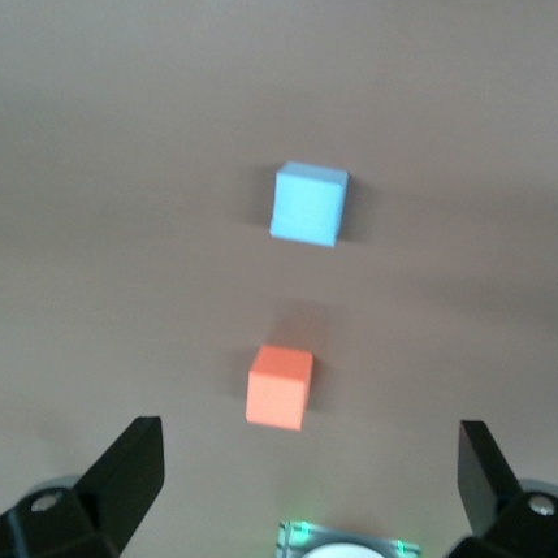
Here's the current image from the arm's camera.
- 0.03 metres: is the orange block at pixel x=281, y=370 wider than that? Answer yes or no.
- yes
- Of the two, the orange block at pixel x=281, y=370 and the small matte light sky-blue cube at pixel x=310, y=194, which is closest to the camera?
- the small matte light sky-blue cube
